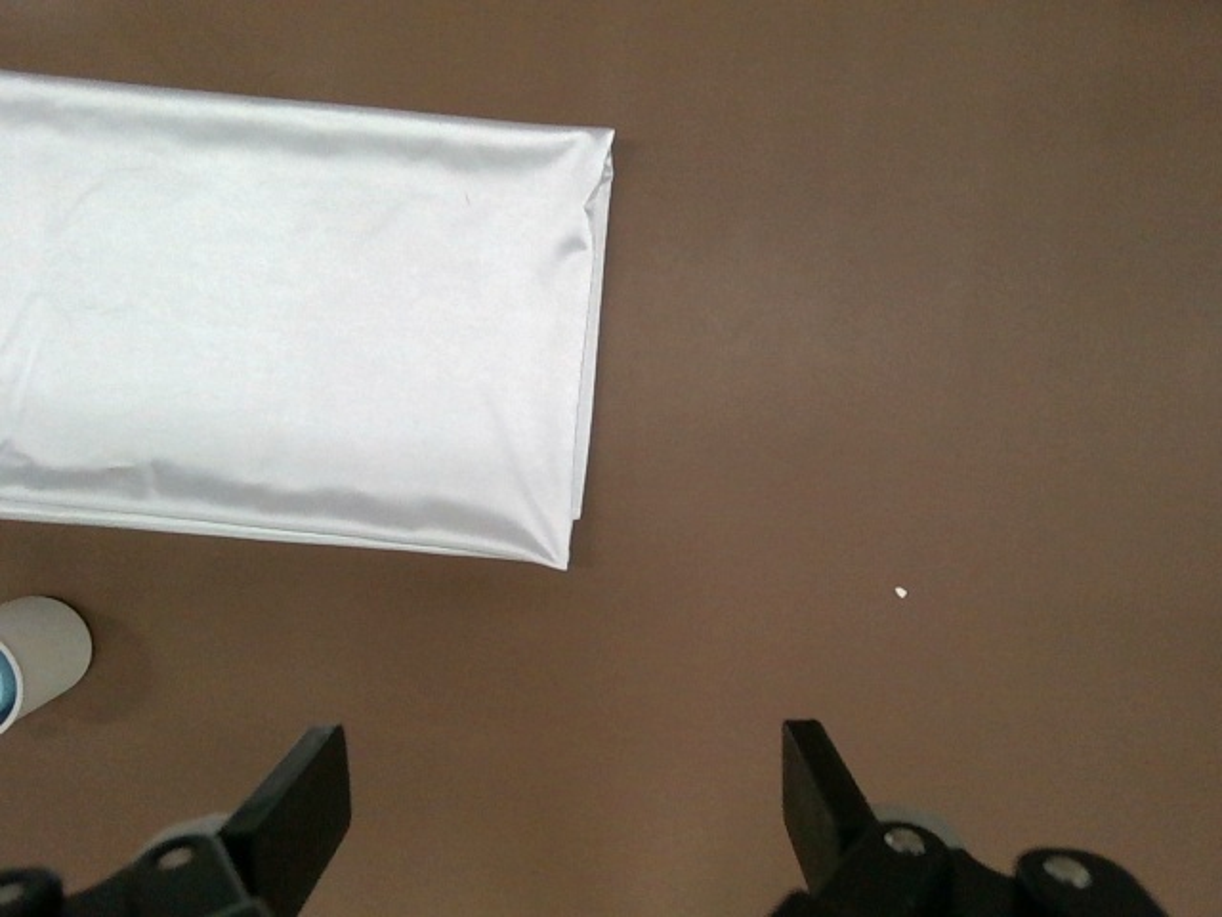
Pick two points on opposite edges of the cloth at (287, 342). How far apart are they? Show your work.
Actual span: about 35.0 cm
Edges: (270, 537), (308, 103)
Span in pixels = sqrt((308 - 270)^2 + (537 - 103)^2) = 436 px
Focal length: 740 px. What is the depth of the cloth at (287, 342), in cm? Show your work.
Distance from the camera = focal length * actual span / span in pixels = 740 * 35.0 / 436 = 59.4 cm
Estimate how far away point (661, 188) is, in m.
0.591
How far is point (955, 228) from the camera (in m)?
0.595
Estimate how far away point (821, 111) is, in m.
0.586
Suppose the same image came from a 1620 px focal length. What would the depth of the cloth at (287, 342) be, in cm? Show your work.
Distance from the camera = focal length * actual span / span in pixels = 1620 * 35.0 / 436 = 130.0 cm
